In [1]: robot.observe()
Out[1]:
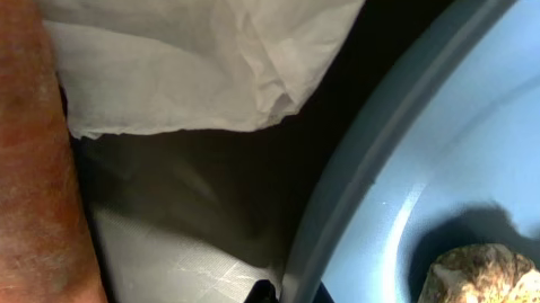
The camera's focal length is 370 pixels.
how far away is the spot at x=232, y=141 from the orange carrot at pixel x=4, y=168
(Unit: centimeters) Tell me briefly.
approx 4.4 cm
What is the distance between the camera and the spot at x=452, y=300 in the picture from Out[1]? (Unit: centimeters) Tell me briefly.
Maybe 9.1 cm.
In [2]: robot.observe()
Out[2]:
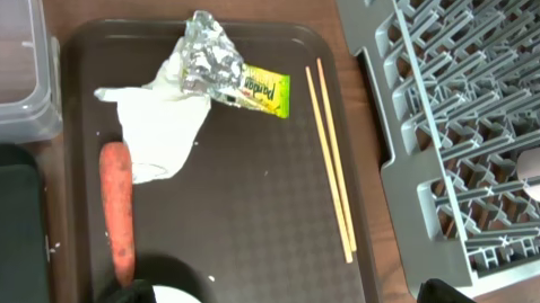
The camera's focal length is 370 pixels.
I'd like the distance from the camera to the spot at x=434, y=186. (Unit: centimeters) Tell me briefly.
Close to 37.8 cm.
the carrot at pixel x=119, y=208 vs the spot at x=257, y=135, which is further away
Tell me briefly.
Looks like the spot at x=257, y=135.
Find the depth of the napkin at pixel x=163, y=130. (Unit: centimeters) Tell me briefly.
38.3 cm, roughly.
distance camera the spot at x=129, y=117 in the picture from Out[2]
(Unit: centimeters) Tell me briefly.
It's roughly 37.5 cm from the lens.
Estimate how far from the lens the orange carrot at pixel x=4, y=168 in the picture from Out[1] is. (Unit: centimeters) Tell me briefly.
6.1 cm from the camera.
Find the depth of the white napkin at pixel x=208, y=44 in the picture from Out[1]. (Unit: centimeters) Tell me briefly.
Close to 7.9 cm.
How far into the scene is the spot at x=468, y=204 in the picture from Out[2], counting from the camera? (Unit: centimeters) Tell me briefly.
I'd estimate 44.5 cm.
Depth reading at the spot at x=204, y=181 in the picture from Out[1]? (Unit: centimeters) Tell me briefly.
Looks like 9.2 cm.
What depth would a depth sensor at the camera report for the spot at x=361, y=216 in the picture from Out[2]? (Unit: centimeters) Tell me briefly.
Approximately 41.5 cm.
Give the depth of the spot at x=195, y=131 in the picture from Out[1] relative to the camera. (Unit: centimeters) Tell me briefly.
8.7 cm or so.
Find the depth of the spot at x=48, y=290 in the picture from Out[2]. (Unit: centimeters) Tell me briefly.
Estimated at 32.6 cm.
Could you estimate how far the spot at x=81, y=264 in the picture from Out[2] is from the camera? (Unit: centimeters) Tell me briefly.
Maybe 33.6 cm.
